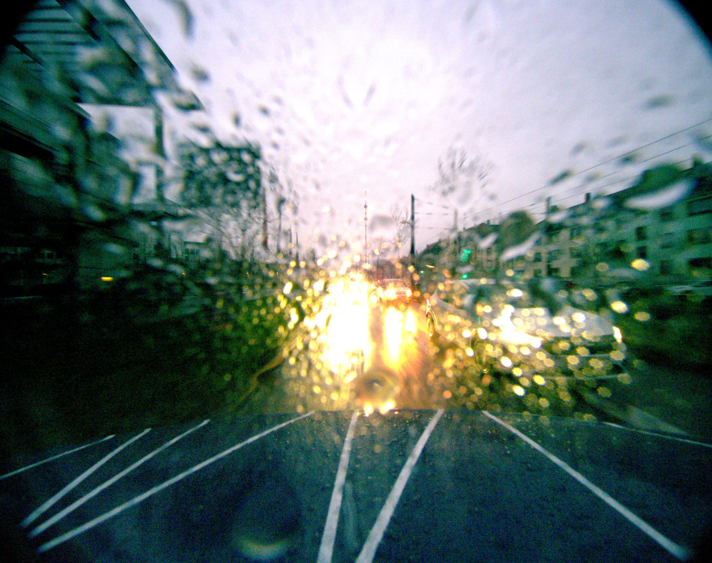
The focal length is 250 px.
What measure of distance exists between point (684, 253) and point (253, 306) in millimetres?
44535

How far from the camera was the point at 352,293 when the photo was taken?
17.3 metres

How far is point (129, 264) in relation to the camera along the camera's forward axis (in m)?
16.8

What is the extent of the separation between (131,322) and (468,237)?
76696 millimetres

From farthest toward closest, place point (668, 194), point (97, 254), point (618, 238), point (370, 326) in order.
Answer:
point (618, 238) > point (668, 194) > point (97, 254) > point (370, 326)

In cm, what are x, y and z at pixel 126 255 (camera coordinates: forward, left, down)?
(1655, 1530, -188)

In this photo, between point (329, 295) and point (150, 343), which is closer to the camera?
point (150, 343)

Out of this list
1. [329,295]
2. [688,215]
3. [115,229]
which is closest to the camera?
[115,229]

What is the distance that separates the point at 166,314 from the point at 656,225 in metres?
49.6

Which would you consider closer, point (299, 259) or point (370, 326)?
point (370, 326)

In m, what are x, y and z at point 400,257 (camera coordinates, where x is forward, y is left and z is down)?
(26.79, -4.58, -2.80)

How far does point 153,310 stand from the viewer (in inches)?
537

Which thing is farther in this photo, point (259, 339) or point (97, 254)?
point (97, 254)

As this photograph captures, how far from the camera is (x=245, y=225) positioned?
13108mm

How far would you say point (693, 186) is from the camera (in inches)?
1088

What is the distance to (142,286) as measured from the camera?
15.4 m

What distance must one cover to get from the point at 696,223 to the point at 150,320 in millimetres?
48437

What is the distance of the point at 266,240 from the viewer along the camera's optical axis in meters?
17.9

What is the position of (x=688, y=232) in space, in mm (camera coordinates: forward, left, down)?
(27500, -36450, -5729)

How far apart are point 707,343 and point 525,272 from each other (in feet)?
176

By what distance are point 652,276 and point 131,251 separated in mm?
53061

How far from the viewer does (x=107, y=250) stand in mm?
15170

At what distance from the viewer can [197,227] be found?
491 inches
